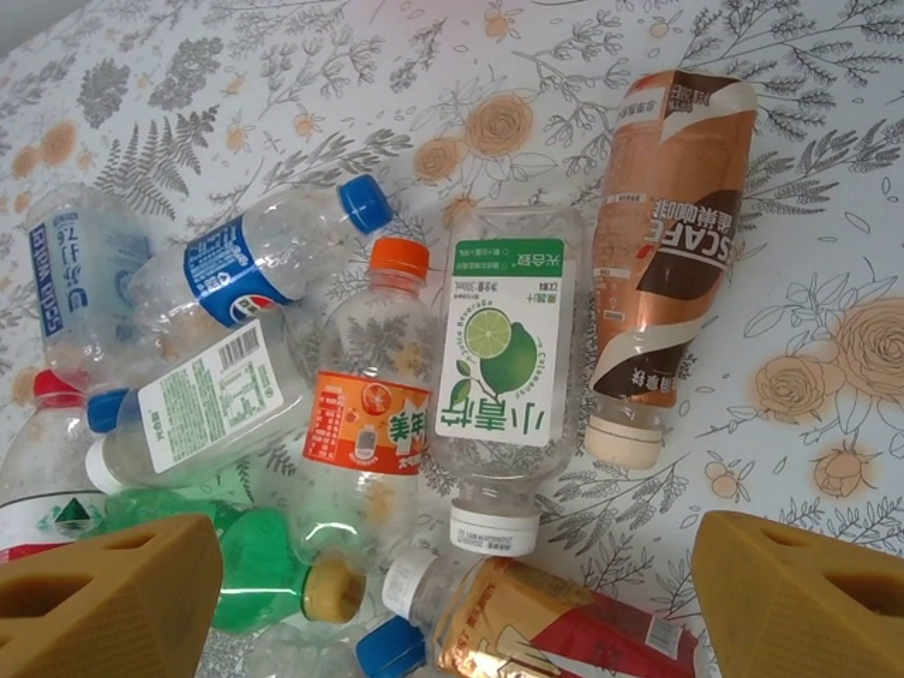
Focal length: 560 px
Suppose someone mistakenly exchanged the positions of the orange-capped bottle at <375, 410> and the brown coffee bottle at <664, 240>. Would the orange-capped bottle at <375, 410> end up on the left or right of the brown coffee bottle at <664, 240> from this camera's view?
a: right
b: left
a: right
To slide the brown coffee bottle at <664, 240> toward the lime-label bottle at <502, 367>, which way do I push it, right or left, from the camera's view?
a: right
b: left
b: left
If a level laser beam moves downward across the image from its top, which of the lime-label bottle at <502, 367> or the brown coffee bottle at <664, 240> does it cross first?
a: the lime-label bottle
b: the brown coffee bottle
b: the brown coffee bottle
